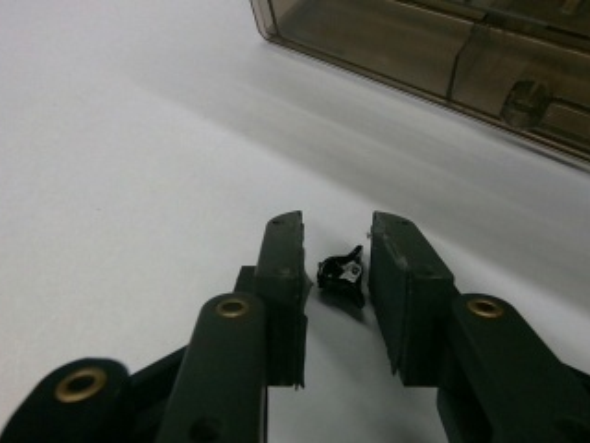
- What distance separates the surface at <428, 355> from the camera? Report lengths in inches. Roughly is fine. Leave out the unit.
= 3
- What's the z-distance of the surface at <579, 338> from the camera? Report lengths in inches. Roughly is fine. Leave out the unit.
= 4
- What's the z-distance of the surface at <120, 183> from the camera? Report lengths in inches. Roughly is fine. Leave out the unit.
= 6
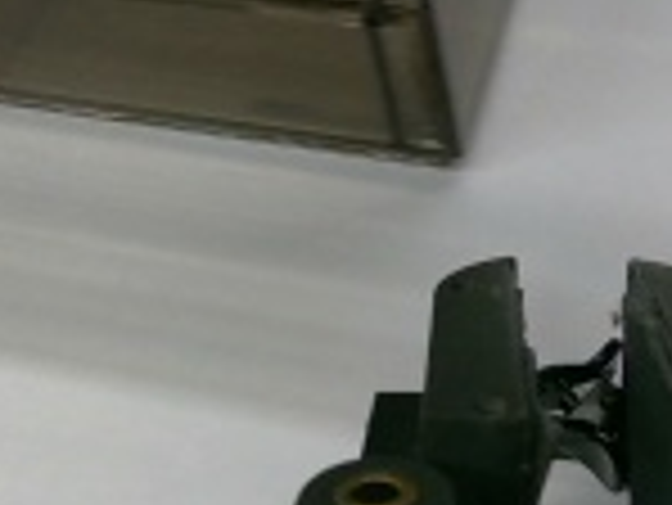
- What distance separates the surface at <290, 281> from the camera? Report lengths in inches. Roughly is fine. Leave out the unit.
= 6
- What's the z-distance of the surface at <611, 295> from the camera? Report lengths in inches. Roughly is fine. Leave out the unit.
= 5
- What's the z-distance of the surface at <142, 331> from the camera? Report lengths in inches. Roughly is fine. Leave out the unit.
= 6
